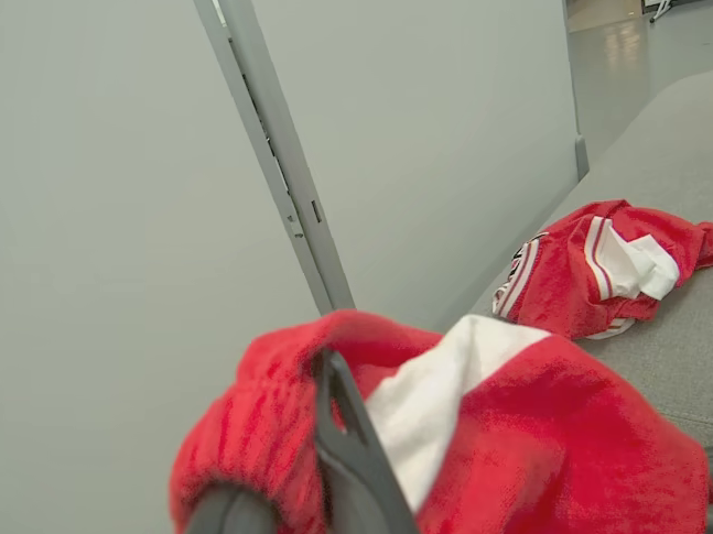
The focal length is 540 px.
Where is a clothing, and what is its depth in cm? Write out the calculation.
Location: (617, 254)
Endpoints: (577, 211), (640, 319)
Size in pixels = sqrt((640 - 577)^2 + (319 - 211)^2) = 125 px
Physical size: about 12.3 cm
Depth = focal length * physical size / size in pixels = 540 * 12.3 / 125 = 53.1 cm
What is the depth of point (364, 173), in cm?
88.1
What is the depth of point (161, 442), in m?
0.68
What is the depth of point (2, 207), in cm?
52.4
